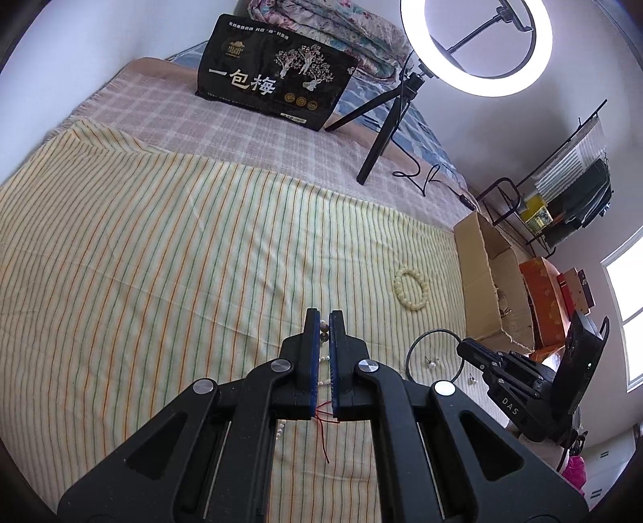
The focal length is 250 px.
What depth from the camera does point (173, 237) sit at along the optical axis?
7.34 inches

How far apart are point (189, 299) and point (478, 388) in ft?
1.256

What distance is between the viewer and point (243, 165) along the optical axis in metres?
0.266

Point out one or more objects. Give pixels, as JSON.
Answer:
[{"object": "pearl necklace", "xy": [325, 330]}]

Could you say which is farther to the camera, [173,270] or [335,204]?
[335,204]

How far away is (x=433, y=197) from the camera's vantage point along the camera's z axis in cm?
48.6

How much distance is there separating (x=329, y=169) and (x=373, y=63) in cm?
87.2

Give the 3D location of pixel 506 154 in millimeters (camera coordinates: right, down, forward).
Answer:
(1612, -871, 1605)

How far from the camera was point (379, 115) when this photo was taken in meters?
0.688

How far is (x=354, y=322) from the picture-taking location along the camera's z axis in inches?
9.24

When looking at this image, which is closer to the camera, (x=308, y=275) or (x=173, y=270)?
(x=173, y=270)

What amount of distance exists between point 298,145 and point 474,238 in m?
0.332

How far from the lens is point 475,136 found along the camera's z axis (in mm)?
1540

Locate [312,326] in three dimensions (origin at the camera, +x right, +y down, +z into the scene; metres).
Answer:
(-0.004, 0.030, 0.099)

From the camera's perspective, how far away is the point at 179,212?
0.655 feet

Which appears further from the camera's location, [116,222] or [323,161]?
[323,161]

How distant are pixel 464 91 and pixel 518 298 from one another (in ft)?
1.325

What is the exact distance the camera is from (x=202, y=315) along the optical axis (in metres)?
0.170
